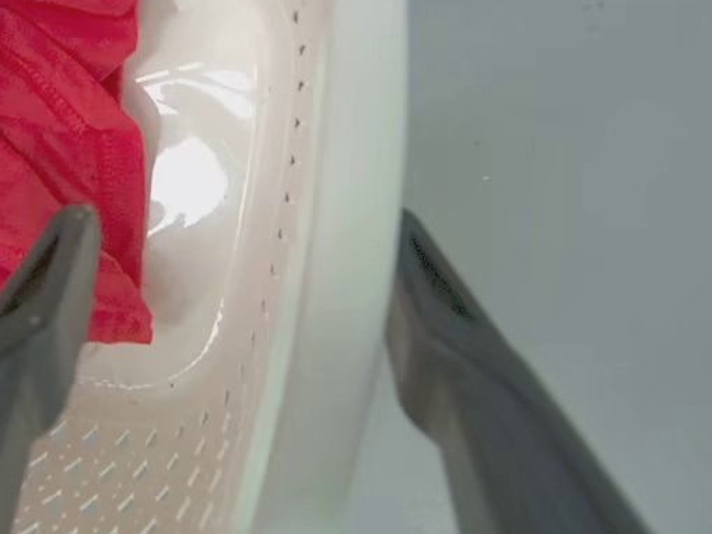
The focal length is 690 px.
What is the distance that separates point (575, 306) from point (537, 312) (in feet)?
0.04

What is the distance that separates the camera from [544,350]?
0.28 metres

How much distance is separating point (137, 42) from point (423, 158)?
0.12 metres

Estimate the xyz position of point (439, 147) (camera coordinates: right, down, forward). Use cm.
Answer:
(3.1, -4.6, 26.8)

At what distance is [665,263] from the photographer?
0.28 meters

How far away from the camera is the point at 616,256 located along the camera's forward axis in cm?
27.6

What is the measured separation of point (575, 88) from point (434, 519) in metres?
0.17

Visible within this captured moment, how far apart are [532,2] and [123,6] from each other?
148 millimetres

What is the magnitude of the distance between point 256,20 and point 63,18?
0.229ft

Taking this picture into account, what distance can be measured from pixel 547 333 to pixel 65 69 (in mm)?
204

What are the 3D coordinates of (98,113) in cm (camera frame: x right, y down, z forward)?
(-9.2, -5.5, 23.1)

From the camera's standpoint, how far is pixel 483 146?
0.877 feet

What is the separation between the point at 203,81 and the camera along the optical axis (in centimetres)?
25.2

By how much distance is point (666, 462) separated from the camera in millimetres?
292

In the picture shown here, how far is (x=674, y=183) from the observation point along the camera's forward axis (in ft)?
0.89

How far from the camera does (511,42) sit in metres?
0.26

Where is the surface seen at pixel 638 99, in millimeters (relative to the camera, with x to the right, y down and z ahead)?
(99, -61, 263)

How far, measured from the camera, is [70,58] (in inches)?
8.86
